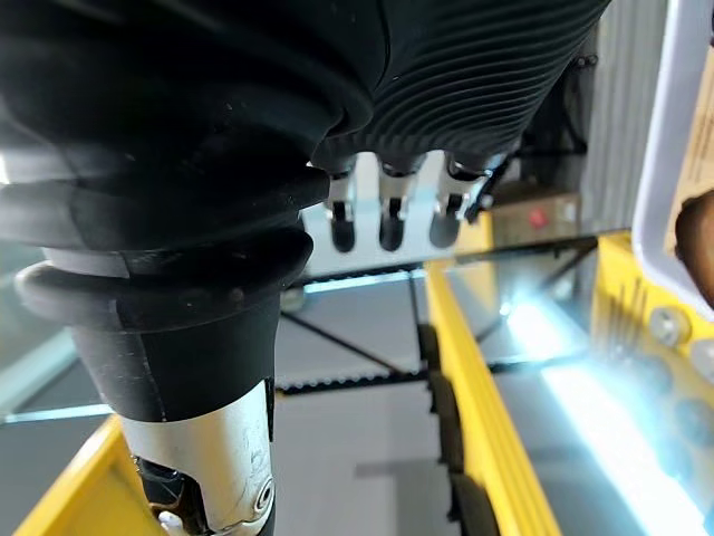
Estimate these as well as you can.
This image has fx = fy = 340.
Seen from the camera, point (202,237) lies at a depth of six centimetres.
The segment joining point (221,504) and point (348,166) has a length of eleven centimetres.
The depth of point (639,238) is forty-three centimetres.
The camera sees point (490,137) at a depth of ten centimetres.
Of point (614,75) and point (235,22), the more remote from the camera is point (614,75).
The distance from the camera to point (221,504) comes out to nine centimetres.
